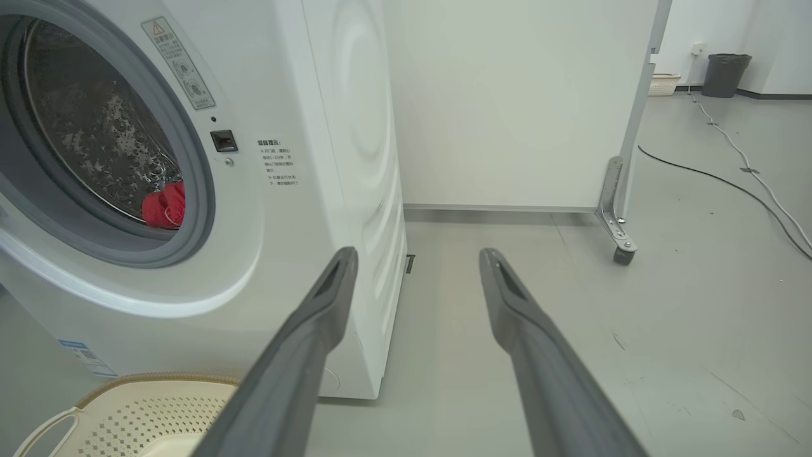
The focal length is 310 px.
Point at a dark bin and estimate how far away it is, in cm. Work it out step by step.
Position in the image: (728, 64)
Opposite edges: (707, 71), (740, 78)
Span in the image = sqrt((740 - 707)^2 + (78 - 71)^2) = 34 px
Actual span ≈ 22.2 cm
Distance = focal length * actual span / span in the image = 310 * 22.2 / 34 = 202.4 cm
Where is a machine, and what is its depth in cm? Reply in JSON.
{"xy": [218, 96], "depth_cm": 27.3}
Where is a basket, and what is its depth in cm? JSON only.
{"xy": [148, 414], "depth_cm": 46.6}
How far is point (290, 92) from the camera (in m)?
0.252
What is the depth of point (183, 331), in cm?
44.7
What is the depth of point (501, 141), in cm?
80.7
